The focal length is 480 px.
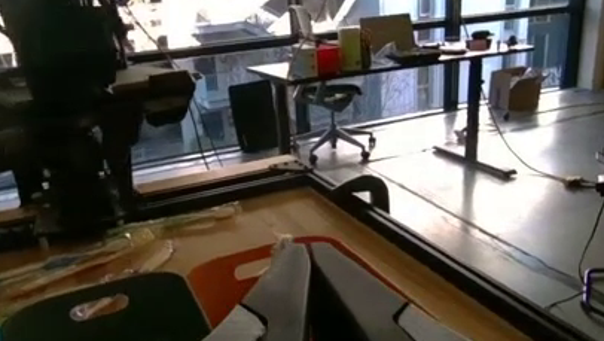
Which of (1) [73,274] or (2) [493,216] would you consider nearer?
(1) [73,274]

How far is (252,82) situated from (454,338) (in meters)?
3.517

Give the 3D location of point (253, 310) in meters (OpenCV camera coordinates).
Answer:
(-0.007, 0.021, 0.072)

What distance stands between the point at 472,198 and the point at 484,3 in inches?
92.44

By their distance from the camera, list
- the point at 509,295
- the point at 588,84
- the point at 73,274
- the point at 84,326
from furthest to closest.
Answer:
the point at 588,84 → the point at 73,274 → the point at 509,295 → the point at 84,326

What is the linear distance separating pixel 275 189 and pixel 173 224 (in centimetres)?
19.0

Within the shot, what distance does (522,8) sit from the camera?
4.602m

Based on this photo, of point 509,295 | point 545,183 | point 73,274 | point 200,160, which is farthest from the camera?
point 200,160

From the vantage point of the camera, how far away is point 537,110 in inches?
175.46

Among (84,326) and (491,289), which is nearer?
(84,326)

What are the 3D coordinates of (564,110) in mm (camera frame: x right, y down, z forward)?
(2297, -521, 4401)

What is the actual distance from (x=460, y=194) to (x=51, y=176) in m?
2.593

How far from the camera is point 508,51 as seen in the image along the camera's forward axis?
9.718 ft

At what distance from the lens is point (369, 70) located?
101.25 inches

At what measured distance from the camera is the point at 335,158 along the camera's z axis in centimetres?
364.9

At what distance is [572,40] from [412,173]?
9.258 feet

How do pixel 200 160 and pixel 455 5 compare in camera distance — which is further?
pixel 455 5

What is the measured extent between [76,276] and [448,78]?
4.155 meters

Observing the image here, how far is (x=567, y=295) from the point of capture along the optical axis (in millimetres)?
1922

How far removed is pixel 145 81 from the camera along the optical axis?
38.2cm

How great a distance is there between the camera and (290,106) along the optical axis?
2.914m

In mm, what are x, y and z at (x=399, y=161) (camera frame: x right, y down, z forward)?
(689, -63, 3518)

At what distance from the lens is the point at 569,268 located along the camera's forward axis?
210.3 centimetres
